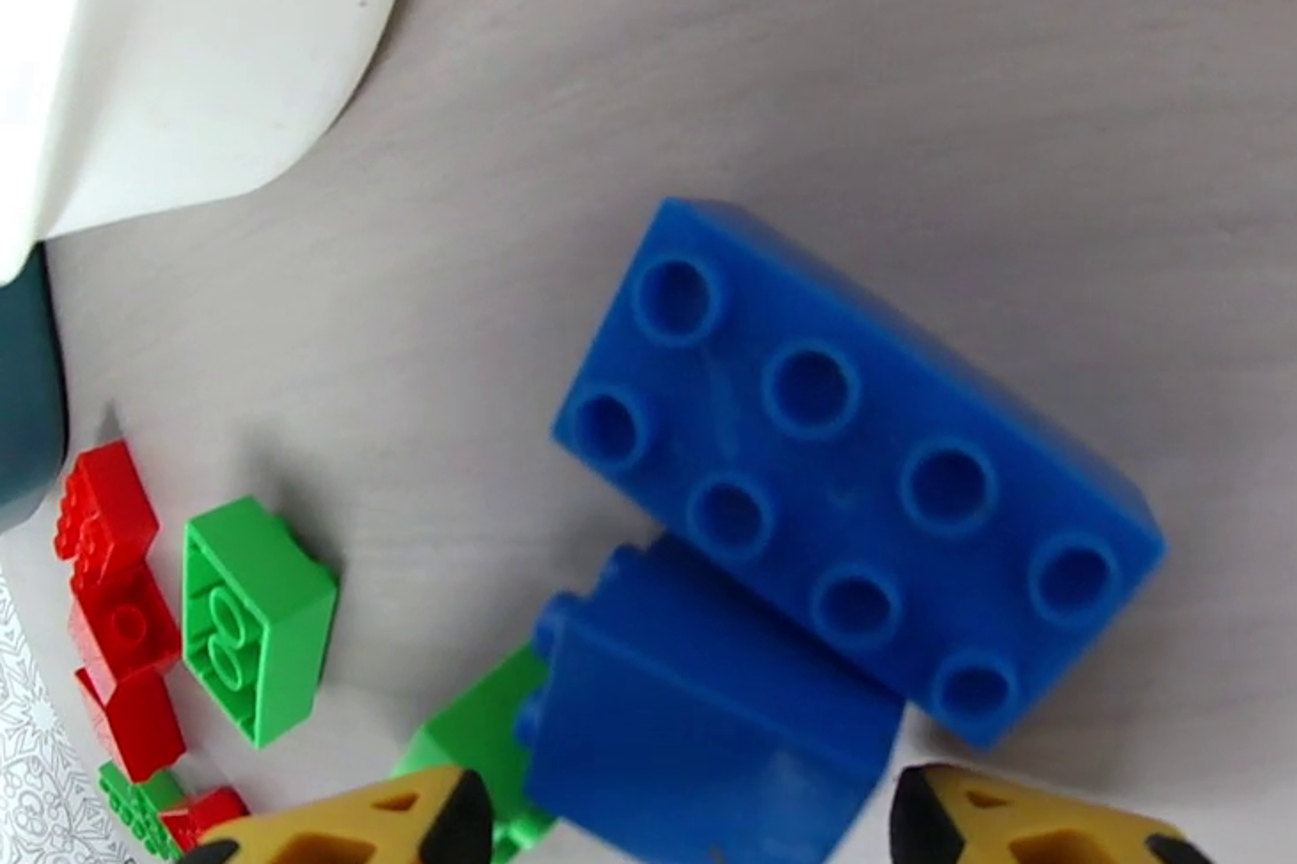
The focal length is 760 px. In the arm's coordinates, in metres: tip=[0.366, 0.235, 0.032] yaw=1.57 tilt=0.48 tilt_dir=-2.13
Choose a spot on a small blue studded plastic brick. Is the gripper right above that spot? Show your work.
Small blue studded plastic brick: at (927, 524)
Where the gripper would land: (720, 808)
Error right in the picture ~ 0.023 m
Error up in the picture ~ 0.045 m
Picture right, in the arm's axes = (cos(yaw), sin(yaw)) = (cos(1.57), sin(1.57)) = (0.001, 1.000)
Picture up, in the arm's axes = (-sin(yaw), cos(yaw)) = (-1.000, 0.001)
Move = error right * picture right + error up * picture up = 0.023 * (0.001, 1.000) + 0.045 * (-1.000, 0.001) = (-0.045, 0.023) m
Goal = tip + move = (0.366, 0.235) + (-0.045, 0.023) = (0.321, 0.258) m
Distance to move = sqrt((-0.045)**2 + 0.023**2) = 0.051 m
Lined up (within 0.02 m)? 0.051 >= 0.02, so no
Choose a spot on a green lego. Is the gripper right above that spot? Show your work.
Green lego: at (256, 600)
Where the gripper would land: (720, 808)
Error right in the picture ~ -0.091 m
Error up in the picture ~ 0.012 m
Picture right, in the arm's axes = (cos(yaw), sin(yaw)) = (cos(1.57), sin(1.57)) = (0.001, 1.000)
Picture up, in the arm's axes = (-sin(yaw), cos(yaw)) = (-1.000, 0.001)
Move = error right * picture right + error up * picture up = -0.091 * (0.001, 1.000) + 0.012 * (-1.000, 0.001) = (-0.012, -0.091) m
Goal = tip + move = (0.366, 0.235) + (-0.012, -0.091) = (0.354, 0.144) m
Distance to move = sqrt((-0.012)**2 + (-0.091)**2) = 0.092 m
Lined up (within 0.02 m)? 0.092 >= 0.02, so no
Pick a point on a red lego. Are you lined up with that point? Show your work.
Red lego: at (139, 726)
Where the gripper would land: (720, 808)
Error right in the picture ~ -0.228 m
Error up in the picture ~ -0.078 m (as if seen from straight overhead; perspective puts the point's pixel above the landing spot)
Picture right, in the arm's axes = (cos(yaw), sin(yaw)) = (cos(1.57), sin(1.57)) = (0.001, 1.000)
Picture up, in the arm's axes = (-sin(yaw), cos(yaw)) = (-1.000, 0.001)
Move = error right * picture right + error up * picture up = -0.228 * (0.001, 1.000) + (-0.078) * (-1.000, 0.001) = (0.078, -0.228) m
Goal = tip + move = (0.366, 0.235) + (0.078, -0.228) = (0.444, 0.007) m
Distance to move = sqrt(0.078**2 + (-0.228)**2) = 0.241 m
Lined up (within 0.02 m)? 0.241 >= 0.02, so no
